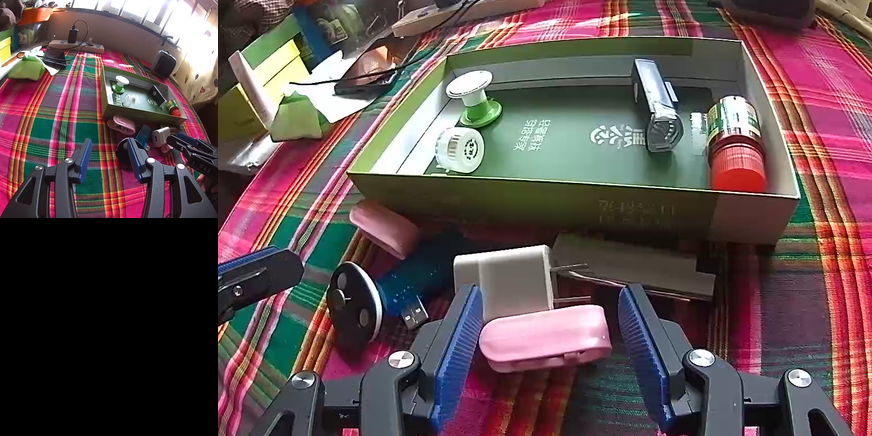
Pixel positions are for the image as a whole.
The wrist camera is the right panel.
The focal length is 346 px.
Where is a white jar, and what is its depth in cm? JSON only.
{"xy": [460, 149], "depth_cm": 19.8}
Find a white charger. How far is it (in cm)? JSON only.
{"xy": [505, 278], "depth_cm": 13.4}
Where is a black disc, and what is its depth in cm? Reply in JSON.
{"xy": [353, 301], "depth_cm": 14.8}
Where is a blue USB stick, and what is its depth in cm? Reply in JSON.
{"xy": [415, 284], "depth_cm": 15.5}
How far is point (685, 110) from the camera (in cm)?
21.2
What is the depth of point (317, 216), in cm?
23.1
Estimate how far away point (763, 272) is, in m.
0.134
